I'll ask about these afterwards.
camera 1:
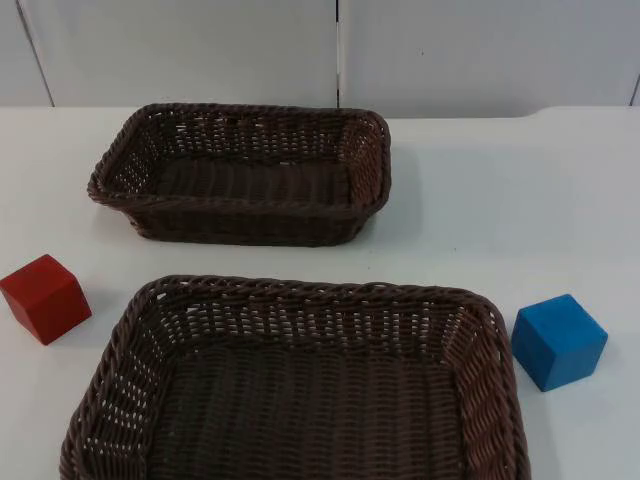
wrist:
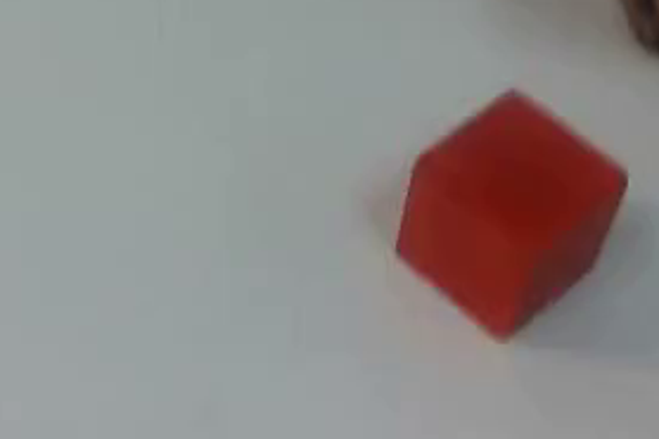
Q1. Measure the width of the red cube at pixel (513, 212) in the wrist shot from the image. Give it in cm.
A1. 6.8

